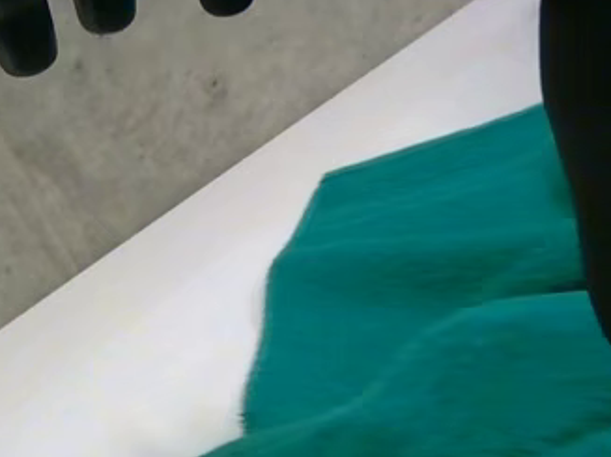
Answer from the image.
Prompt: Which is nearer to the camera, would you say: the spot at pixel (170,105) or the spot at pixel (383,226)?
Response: spot at pixel (383,226)

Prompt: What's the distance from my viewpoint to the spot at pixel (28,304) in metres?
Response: 0.616

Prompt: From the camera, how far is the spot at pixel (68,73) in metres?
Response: 0.629

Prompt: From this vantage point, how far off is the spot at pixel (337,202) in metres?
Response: 0.491

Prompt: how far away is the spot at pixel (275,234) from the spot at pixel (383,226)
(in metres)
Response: 0.119

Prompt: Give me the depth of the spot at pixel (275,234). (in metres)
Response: 0.517

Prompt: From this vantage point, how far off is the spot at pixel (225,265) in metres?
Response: 0.508

